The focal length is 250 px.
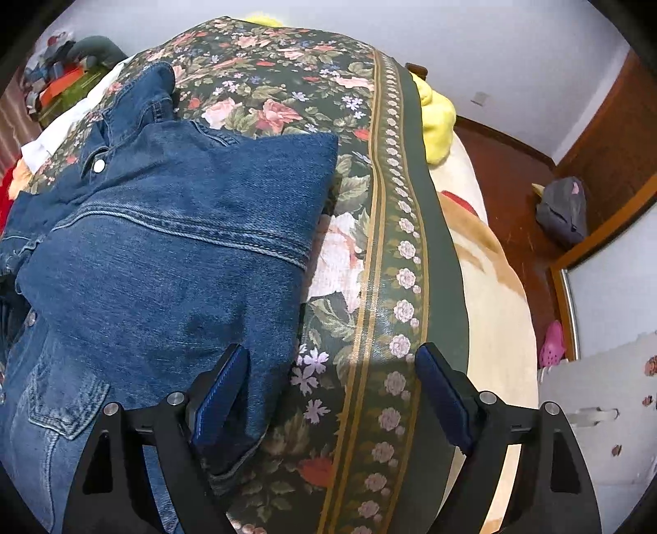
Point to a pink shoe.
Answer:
[552,345]

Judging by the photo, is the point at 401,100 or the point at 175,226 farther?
the point at 401,100

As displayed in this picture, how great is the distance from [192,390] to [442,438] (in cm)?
11.9

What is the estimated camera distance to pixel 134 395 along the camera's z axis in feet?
0.290

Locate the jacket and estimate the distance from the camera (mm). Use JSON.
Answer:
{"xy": [164, 255], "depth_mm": 117}

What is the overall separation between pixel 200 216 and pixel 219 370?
0.085 metres

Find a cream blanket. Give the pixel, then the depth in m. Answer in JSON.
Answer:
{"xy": [493, 308], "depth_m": 0.148}

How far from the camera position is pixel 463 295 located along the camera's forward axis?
0.137m

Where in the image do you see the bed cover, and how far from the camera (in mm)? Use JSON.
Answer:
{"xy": [370, 288], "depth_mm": 135}

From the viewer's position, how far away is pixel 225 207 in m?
0.127

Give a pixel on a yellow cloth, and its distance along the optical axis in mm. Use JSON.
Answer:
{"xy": [439, 119], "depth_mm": 261}

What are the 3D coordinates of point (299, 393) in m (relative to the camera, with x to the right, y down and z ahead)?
(-0.016, 0.059, 0.118)

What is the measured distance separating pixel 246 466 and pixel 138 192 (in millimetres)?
181

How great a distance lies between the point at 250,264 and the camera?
12.1 centimetres

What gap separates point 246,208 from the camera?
0.413 feet

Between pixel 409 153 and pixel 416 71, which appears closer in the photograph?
pixel 409 153

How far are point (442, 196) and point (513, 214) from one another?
1149 mm

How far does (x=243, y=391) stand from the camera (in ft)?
0.333

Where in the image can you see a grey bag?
(563, 210)

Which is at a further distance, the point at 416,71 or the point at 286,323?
the point at 416,71

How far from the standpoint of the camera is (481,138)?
4.020 feet

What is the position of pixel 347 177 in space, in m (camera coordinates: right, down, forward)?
(0.011, -0.069, 0.166)

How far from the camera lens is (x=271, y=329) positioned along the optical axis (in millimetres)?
115
